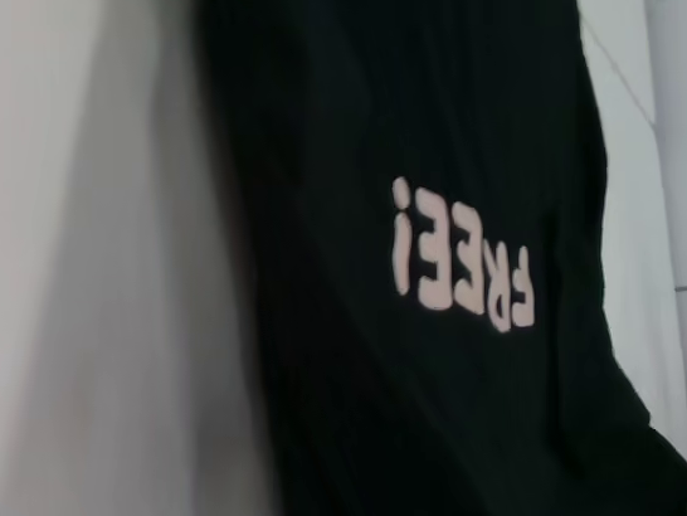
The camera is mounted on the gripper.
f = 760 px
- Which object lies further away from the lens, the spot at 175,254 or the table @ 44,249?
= spot at 175,254
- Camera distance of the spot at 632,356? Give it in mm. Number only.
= 678
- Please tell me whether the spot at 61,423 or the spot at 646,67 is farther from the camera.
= spot at 646,67
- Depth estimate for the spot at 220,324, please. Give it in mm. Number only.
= 219
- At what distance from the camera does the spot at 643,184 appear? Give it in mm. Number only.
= 844
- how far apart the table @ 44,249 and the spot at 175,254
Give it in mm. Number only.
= 41
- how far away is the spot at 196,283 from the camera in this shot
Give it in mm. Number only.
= 213
